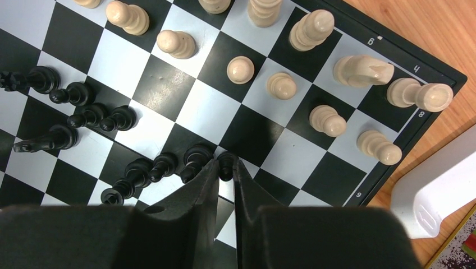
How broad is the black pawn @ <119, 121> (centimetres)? Probably around 1.4 centimetres.
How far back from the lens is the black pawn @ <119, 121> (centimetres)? Looks like 14.8 centimetres.
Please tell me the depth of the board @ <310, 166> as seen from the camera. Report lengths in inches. Close to 6.2 inches.
